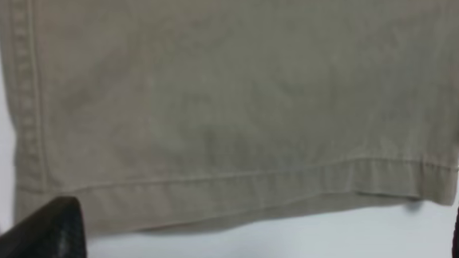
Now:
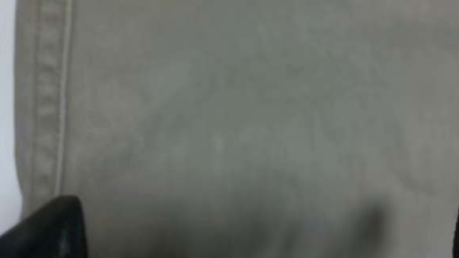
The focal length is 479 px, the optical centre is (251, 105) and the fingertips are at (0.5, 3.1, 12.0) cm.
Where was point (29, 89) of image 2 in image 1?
[10, 53]
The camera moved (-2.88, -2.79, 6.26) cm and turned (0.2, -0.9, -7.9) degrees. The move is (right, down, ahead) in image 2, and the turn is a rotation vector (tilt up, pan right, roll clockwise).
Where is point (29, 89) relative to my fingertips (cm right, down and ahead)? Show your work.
In image 1: (10, 53)
Lens distortion: small
Corrected for the turn = (10, 53) rotated by (-0.2, 0.9, 7.9) degrees = (29, 23)
Parallax in y = 23 - 89 = -66 px
Pixels from centre = 23 - 105 = -82 px
Depth = (focal length * move down - pixels from centre * move ahead) / parallax = (479 * (-2.79) - (-82) * 6.26) / (-66) = (-1336.41 - (-513.32)) / (-66) = -823.09 / (-66) = 12.5 cm
Right of the camera = (x - centre x) * depth / focal length = (29 - 251) * 12.5 / 479 = -5.8 cm
Down from the camera = (y - centre y) * depth / focal length = (89 - 105) * 12.5 / 479 = -0.4 cm
Offset = (right, down, depth) - fingertips = (-5.8, -0.4, 12.5) - (0.5, 3.1, 12.0) = (-6.3, -3.5, 0.5) cm
Is that point where the fingertips would close? no
